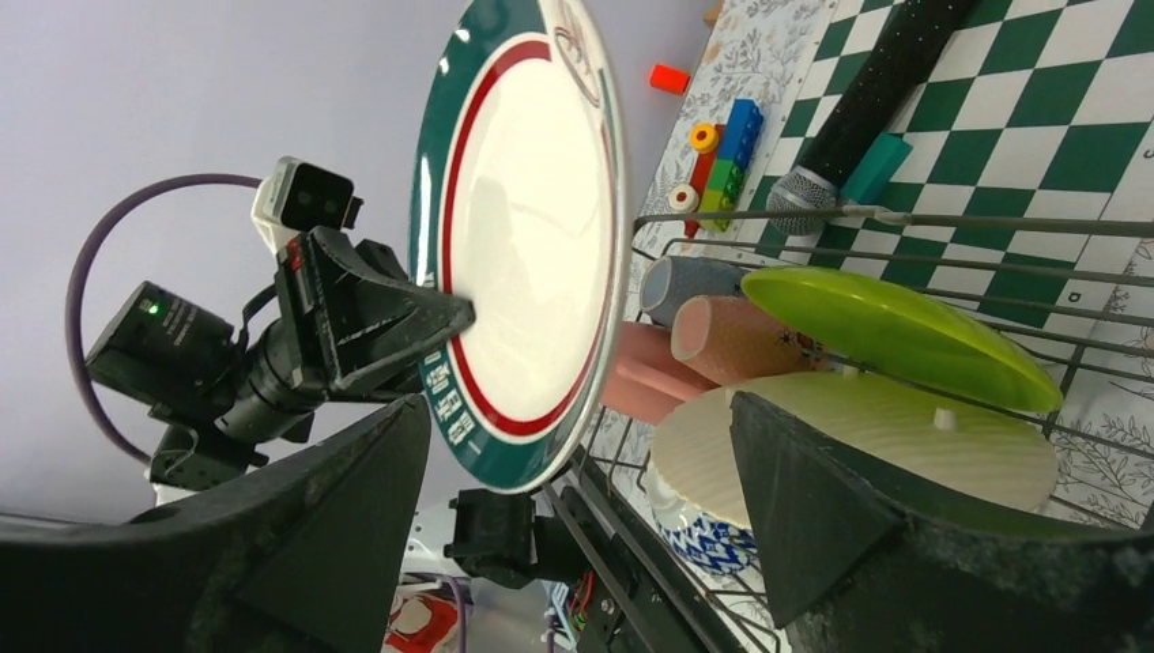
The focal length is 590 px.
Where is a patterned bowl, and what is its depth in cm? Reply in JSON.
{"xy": [706, 540], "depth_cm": 38.9}
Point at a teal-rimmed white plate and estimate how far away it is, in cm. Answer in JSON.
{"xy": [519, 211], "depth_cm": 25.2}
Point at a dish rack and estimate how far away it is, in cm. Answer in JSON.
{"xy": [1100, 363], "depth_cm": 27.4}
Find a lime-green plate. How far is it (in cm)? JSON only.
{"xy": [964, 363], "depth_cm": 25.1}
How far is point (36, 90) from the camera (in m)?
0.624
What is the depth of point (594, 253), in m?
0.198
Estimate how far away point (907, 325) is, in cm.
24.7
